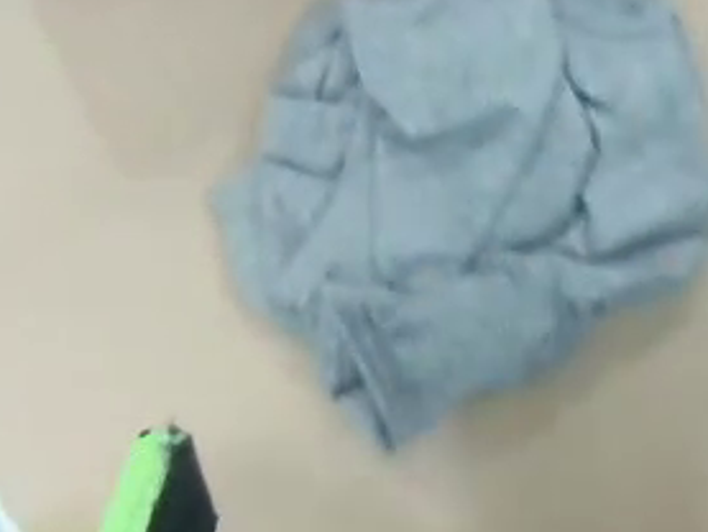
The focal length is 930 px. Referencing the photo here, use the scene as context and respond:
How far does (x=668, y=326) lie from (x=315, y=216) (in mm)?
165

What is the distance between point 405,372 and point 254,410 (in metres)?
0.086

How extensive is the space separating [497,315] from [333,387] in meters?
0.082

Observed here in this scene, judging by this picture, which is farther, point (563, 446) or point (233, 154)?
point (233, 154)

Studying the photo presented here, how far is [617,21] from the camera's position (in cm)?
39.5

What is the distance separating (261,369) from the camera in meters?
0.437

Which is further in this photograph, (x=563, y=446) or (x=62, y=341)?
(x=62, y=341)

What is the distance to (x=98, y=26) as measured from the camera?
45.7cm

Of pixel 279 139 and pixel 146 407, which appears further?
pixel 146 407

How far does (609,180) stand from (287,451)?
194 mm

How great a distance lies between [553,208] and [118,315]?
0.710ft

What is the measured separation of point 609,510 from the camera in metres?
0.405

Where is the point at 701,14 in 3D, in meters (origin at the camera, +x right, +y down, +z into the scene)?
(0.159, -0.117, 0.400)

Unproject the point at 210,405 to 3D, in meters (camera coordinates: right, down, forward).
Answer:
(-0.070, 0.066, 0.442)

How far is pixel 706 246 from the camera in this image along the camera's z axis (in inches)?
15.45

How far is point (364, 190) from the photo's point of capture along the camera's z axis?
400 millimetres

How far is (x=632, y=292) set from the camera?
38.8 cm

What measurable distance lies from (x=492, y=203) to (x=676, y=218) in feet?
0.265

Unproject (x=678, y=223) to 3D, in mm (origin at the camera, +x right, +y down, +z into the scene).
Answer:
(139, -18, 384)

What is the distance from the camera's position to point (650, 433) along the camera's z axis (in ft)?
1.319

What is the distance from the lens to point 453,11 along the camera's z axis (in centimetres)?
38.4
